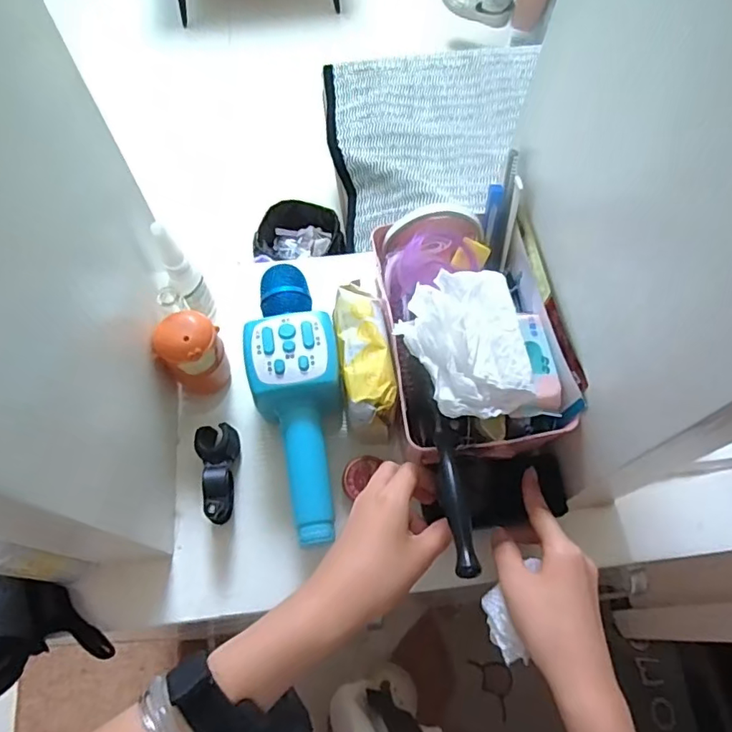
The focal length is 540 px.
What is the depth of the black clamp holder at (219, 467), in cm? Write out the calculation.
Edges: (210, 426), (225, 524)
Actual size ≈ 8.0 cm
Size in the image = √((225 - 210)² + (524 - 426)²) = 99 px
Distance from the camera = focal length · actual size / size in the image = 540 · 8.0 / 99 = 43.6 cm
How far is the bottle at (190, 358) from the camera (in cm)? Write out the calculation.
Edges: (190, 309), (190, 393)
Actual size ≈ 7.3 cm
Size in the image = 393 - 309 = 84 px
Distance from the camera = focal length · actual size / size in the image = 540 · 7.3 / 84 = 46.9 cm
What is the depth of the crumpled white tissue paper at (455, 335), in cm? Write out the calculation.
Edges: (464, 272), (464, 415)
Actual size ≈ 10.0 cm
Size in the image = 415 - 272 = 143 px
Distance from the camera = focal length · actual size / size in the image = 540 · 10.0 / 143 = 37.8 cm
